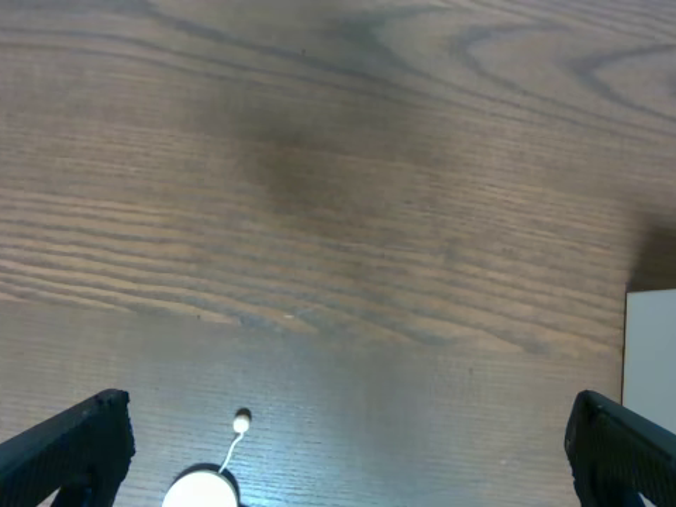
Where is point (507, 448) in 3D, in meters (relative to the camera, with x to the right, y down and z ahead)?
(0.128, 0.147, 0.342)

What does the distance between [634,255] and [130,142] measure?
1.368 ft

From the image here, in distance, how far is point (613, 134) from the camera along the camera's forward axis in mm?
390

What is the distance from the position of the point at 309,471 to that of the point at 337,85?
30.0cm

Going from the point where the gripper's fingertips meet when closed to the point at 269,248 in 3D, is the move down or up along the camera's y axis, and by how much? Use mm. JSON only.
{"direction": "up", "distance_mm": 38}

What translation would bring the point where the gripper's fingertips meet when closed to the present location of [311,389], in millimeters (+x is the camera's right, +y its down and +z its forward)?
(-19, 66, 241)

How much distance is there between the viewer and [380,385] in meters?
0.341

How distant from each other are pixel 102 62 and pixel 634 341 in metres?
0.473

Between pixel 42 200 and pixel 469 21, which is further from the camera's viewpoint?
pixel 469 21

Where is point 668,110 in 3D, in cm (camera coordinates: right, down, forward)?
(29.3, -12.7, 39.8)

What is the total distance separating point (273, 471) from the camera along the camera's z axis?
0.325 metres

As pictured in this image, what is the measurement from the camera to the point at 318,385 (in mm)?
337

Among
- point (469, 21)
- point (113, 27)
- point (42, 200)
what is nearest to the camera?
point (42, 200)

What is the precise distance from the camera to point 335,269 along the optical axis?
1.153 ft

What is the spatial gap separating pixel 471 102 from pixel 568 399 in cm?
25.2

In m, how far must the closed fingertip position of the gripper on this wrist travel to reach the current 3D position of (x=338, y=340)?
0.250

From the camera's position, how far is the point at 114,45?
367 millimetres

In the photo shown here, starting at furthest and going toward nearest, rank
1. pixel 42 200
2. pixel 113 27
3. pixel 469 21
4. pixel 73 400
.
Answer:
pixel 469 21 > pixel 113 27 > pixel 42 200 > pixel 73 400

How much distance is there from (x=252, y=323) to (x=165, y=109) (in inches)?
7.17

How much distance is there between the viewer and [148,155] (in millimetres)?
354

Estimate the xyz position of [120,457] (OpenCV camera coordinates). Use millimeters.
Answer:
(-45, 42, 94)

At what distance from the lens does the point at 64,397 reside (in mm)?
321

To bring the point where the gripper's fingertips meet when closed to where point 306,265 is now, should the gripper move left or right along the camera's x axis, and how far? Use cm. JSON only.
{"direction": "left", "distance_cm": 2.4}

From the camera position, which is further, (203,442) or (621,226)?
(621,226)

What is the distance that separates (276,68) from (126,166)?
0.469 feet

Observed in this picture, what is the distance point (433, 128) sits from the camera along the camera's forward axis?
37.7cm

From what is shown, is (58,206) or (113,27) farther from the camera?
(113,27)
